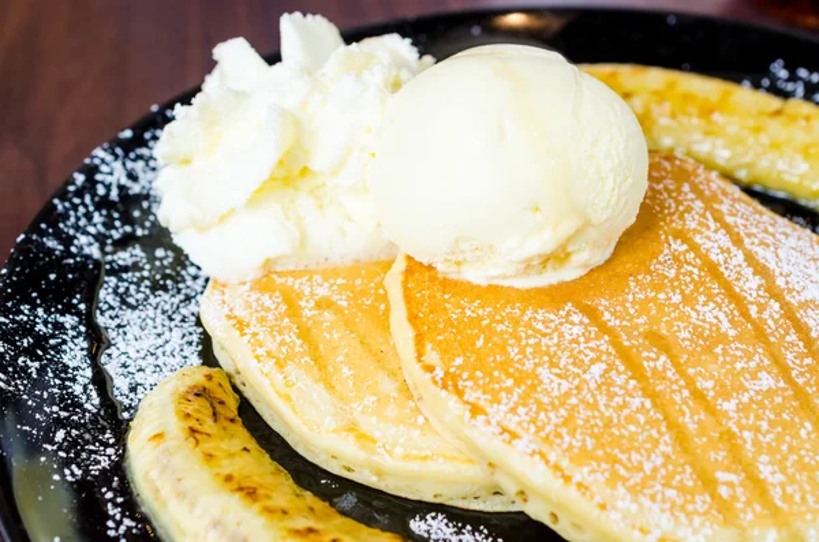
Query: Say the depth of the golden brown pancake near (337, 382).
Result: 0.257 meters
